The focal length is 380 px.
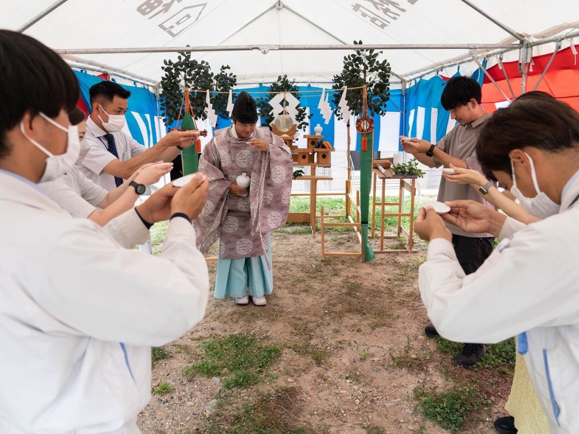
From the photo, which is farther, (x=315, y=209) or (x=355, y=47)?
(x=315, y=209)

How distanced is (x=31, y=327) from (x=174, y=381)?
2247 mm

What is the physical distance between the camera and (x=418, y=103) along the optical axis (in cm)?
771

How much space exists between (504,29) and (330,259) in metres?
3.27

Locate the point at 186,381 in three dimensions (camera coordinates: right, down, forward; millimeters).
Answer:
(-741, 1187, 2780)

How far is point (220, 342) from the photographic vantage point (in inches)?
128

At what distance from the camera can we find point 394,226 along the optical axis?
6838mm

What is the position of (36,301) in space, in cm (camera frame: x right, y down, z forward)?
(-50, 17, 76)

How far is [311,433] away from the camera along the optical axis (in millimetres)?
2241

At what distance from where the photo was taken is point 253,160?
12.0ft

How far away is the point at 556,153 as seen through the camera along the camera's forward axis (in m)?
1.09

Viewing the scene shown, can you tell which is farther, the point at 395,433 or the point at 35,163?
the point at 395,433

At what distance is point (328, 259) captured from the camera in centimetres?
530

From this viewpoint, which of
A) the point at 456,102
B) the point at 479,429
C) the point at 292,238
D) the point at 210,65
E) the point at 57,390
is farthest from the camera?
the point at 210,65

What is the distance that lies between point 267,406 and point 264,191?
195 centimetres

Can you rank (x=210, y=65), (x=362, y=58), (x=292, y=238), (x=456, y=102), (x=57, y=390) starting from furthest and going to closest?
(x=210, y=65) → (x=292, y=238) → (x=362, y=58) → (x=456, y=102) → (x=57, y=390)

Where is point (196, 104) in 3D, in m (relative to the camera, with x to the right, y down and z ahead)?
(-1.14, -1.39, 4.76)

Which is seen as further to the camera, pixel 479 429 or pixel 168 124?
pixel 168 124

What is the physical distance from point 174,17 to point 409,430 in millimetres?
5357

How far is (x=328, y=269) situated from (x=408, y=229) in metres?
2.13

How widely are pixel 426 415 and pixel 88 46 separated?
16.6ft

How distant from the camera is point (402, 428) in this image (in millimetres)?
2274

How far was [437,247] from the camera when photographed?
120 cm
